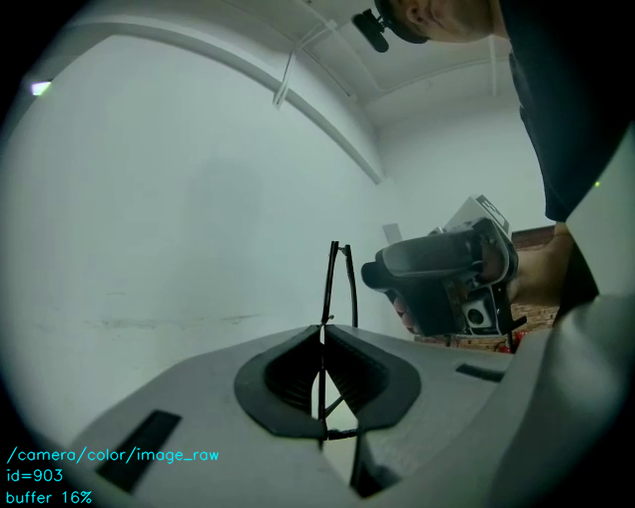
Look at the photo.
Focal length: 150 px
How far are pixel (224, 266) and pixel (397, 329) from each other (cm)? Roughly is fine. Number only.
162
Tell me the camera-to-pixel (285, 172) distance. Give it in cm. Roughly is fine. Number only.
58
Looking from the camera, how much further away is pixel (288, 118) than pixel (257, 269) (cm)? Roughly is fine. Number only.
17
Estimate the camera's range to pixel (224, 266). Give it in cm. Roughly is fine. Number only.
38
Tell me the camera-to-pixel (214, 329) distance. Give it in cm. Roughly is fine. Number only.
33
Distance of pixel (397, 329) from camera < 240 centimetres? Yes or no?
Yes.
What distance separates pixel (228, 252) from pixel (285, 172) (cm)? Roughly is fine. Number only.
41
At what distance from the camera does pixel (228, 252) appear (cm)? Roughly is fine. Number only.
39
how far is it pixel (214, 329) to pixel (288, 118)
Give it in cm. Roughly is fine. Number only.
97
